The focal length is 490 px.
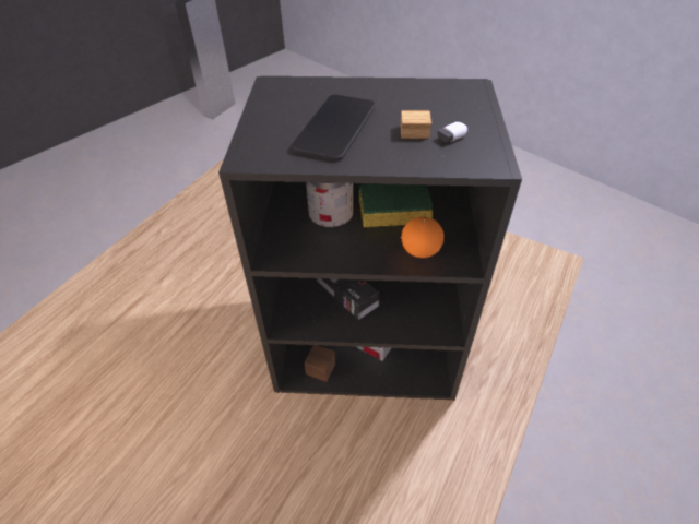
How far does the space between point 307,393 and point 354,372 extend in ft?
0.354

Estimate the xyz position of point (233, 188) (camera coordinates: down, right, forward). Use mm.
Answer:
(-97, -153, 640)

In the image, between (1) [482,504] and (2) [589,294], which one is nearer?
(1) [482,504]

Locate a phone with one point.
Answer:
[333,128]

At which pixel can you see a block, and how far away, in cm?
[320, 362], 100.3 cm

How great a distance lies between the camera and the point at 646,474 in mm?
1796

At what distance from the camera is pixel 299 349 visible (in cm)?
108.2

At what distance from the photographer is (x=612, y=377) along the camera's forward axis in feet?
6.799

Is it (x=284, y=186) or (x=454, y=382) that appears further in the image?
(x=454, y=382)

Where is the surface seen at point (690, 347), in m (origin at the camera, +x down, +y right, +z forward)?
(0.382, 1.520, 2.168)

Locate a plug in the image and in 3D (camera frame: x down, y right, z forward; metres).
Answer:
[452,132], at (-0.171, 0.136, 0.644)

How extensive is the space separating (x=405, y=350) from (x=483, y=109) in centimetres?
56.0

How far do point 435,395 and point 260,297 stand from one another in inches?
16.99

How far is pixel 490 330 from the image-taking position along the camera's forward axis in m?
1.126

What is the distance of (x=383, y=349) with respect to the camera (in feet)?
3.384

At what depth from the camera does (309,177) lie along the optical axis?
0.612m

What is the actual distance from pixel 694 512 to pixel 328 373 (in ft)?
5.131

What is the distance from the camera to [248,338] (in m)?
1.117

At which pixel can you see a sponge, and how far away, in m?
(393, 203), 0.799 m

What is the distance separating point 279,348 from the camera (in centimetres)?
100.1

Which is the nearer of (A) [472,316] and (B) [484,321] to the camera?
(A) [472,316]
